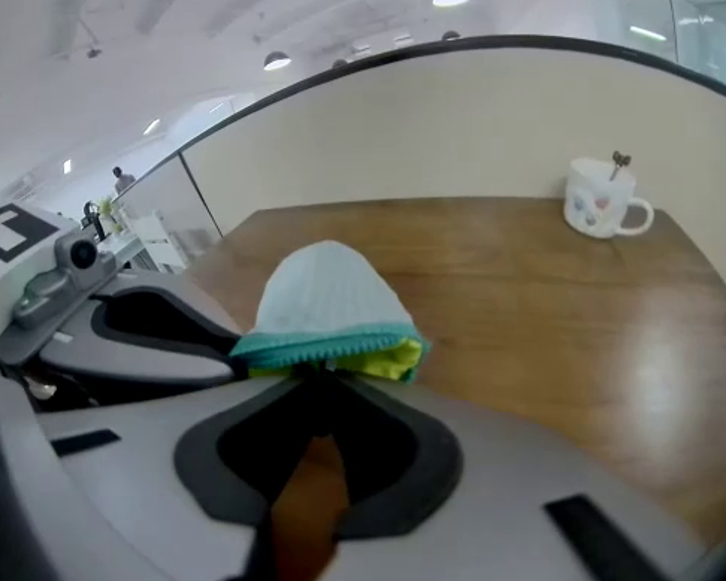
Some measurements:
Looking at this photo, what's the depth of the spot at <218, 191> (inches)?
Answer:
23.5 inches.
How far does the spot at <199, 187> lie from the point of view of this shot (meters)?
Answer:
Estimated at 0.608 meters.
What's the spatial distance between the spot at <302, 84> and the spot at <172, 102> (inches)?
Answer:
Around 188.5 inches, point to point.
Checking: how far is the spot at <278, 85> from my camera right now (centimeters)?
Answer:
Looks like 324.6 centimeters.
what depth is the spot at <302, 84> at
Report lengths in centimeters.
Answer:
Somewhere near 32.9 centimeters.
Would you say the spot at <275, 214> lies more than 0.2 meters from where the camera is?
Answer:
yes
